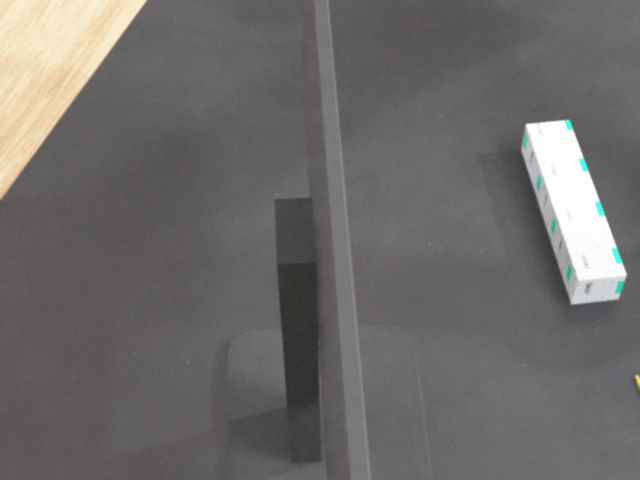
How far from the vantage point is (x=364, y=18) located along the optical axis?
1.281 meters

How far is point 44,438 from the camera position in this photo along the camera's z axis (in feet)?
3.088

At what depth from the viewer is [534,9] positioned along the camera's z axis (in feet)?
4.223

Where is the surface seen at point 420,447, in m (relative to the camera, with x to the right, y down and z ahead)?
(0.084, 0.173, 0.920)

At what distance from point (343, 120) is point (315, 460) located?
16.13 inches

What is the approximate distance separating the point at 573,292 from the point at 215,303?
0.331 m

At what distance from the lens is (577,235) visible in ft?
3.357

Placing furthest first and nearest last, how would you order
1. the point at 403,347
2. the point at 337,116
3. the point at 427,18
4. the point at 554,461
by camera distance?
1. the point at 427,18
2. the point at 403,347
3. the point at 554,461
4. the point at 337,116

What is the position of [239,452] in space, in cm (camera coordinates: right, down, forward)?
(-6.7, 17.7, 91.9)

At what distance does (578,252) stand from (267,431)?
0.329 metres

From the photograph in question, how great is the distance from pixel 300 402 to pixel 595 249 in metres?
0.341

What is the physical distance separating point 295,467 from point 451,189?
0.349 m

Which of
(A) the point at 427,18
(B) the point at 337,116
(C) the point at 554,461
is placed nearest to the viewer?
(B) the point at 337,116

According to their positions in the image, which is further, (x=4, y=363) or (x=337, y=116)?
(x=4, y=363)

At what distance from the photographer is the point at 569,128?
1.111 m

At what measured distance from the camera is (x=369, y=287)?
1.037m

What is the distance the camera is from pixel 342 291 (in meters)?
0.428

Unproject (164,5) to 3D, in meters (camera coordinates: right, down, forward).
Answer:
(-0.184, -0.277, 1.301)

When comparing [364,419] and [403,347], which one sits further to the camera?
[403,347]

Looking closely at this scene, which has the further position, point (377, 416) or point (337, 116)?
point (377, 416)

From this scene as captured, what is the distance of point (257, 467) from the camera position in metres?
0.910

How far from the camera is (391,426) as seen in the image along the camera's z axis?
93.3 cm

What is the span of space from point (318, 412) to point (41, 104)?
1.423m
